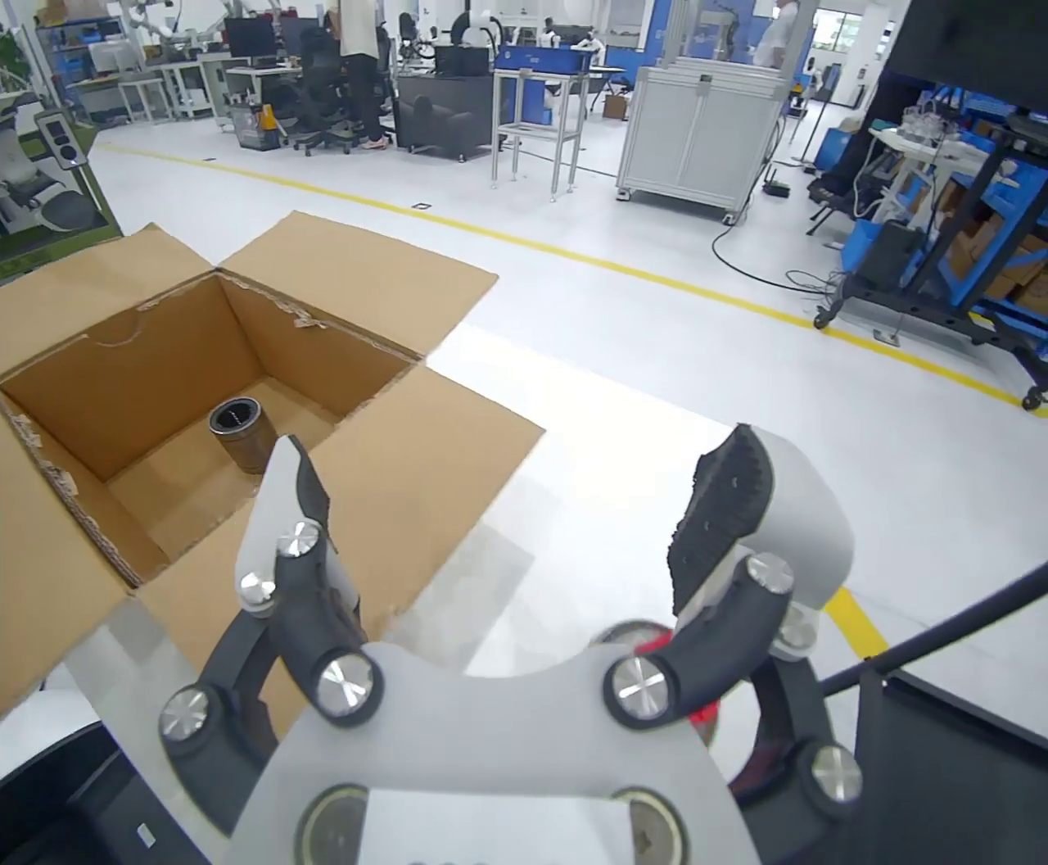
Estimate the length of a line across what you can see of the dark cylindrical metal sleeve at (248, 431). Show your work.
Actual size ≈ 5.0 cm
Edge pixels: (226, 450), (268, 417)
Size in the image = √((268 - 226)² + (450 - 417)²) = 53 px
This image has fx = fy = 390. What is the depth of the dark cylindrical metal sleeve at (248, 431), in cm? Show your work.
Depth = focal length · actual size / size in the image = 390 · 5.0 / 53 = 36.8 cm
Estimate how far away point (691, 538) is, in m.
0.090
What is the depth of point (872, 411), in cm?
146.3
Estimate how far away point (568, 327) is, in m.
1.802
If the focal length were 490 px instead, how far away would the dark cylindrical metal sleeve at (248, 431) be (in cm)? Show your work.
Depth = focal length · actual size / size in the image = 490 · 5.0 / 53 = 46.2 cm
